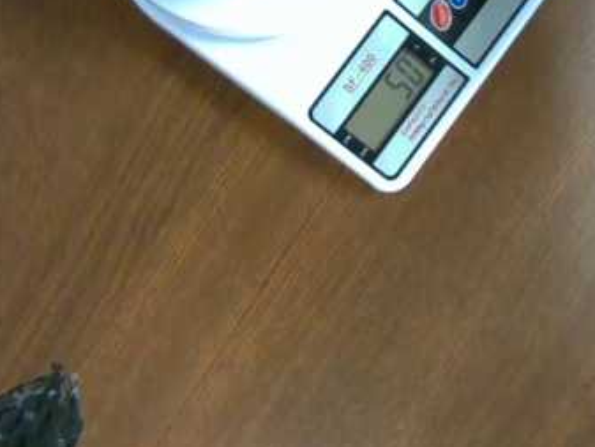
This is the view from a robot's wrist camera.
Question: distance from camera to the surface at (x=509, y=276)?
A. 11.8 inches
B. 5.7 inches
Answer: A

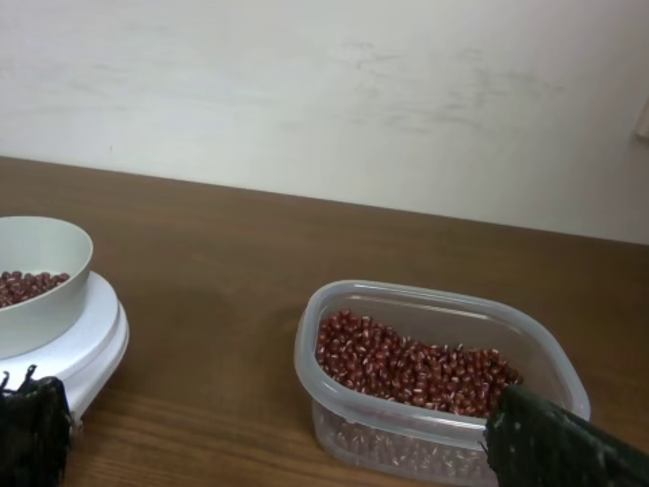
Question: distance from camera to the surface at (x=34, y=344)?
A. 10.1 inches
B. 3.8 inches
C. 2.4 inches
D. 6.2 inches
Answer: A

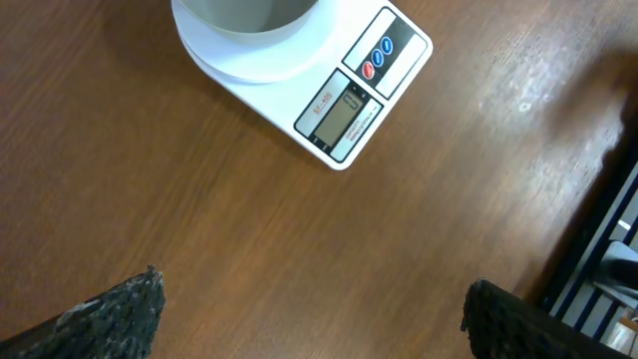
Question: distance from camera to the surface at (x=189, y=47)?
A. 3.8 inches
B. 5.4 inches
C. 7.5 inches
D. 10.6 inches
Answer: D

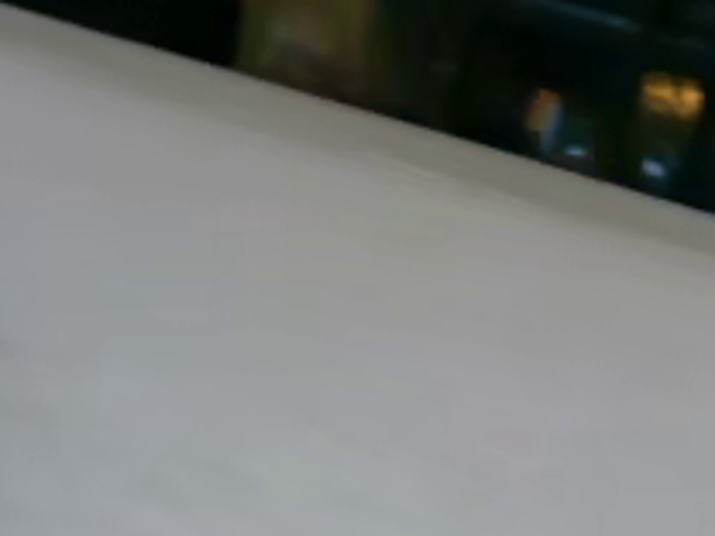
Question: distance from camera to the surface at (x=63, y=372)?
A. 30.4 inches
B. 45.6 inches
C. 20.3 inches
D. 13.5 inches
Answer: A

